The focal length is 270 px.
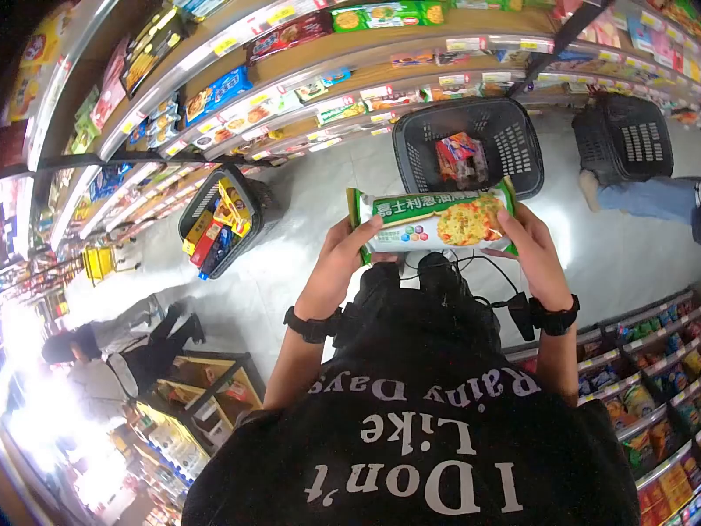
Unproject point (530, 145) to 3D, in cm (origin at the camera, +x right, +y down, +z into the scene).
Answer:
(63.2, -42.6, 73.9)

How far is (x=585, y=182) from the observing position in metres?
0.988

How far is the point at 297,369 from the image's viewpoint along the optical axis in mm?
355

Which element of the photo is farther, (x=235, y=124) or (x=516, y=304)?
(x=235, y=124)

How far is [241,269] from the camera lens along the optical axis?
5.058ft

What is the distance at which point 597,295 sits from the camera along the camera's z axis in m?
1.134

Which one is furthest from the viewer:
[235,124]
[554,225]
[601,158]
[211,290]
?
[211,290]

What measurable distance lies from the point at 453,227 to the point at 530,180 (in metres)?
0.805

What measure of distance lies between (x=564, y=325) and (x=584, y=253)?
145.4 centimetres

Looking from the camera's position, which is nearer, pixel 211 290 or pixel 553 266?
pixel 553 266

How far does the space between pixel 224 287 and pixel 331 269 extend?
1.597 m

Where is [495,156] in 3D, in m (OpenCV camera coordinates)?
(0.679, -0.512, 1.078)

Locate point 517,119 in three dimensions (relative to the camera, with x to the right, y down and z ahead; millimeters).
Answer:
(606, -541, 755)

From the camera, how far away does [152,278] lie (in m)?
1.987

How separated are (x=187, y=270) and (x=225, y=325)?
557mm

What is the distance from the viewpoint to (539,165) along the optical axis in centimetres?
74.4

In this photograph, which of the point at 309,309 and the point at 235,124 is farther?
the point at 235,124

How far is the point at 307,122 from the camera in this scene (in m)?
0.962

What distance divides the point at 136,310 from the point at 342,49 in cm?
260.5

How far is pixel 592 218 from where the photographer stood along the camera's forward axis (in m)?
1.015

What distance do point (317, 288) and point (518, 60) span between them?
82.2 centimetres

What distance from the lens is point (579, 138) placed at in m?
0.887

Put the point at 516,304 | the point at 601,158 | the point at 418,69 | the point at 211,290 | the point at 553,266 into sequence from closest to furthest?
the point at 553,266
the point at 516,304
the point at 418,69
the point at 601,158
the point at 211,290
